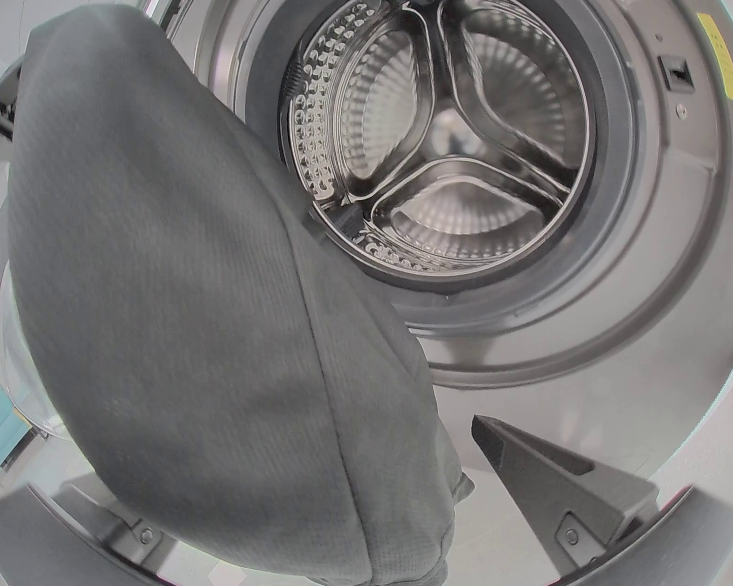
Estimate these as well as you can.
For the spot at pixel 564,303 and the spot at pixel 468,153, which is farther from the camera?
the spot at pixel 468,153
Estimate the distance between the camera and the spot at pixel 523,424. Report lengths in inches.
8.4 inches
Which of the two, the spot at pixel 347,79 or the spot at pixel 297,87, is further from the camera?
the spot at pixel 347,79
distance from the spot at pixel 447,379 to the spot at pixel 347,79 in inches?
21.4 inches
Looking at this photo, would you say the spot at pixel 515,115 is nearer to the camera than the spot at pixel 447,379?
nope
How far are the spot at pixel 564,303 and the spot at pixel 523,424 from each other in inches?
6.1 inches
